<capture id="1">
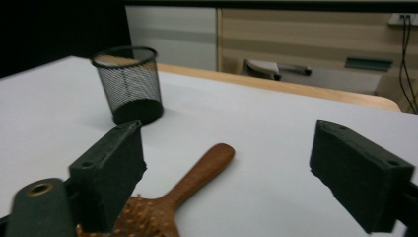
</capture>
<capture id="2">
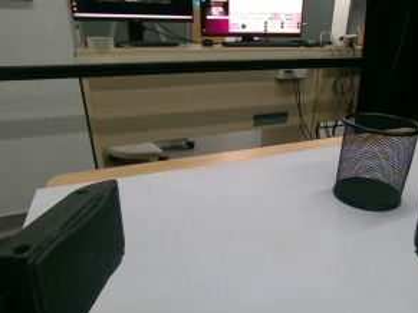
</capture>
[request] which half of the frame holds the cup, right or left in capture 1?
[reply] left
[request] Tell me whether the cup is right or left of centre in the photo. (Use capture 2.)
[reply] right
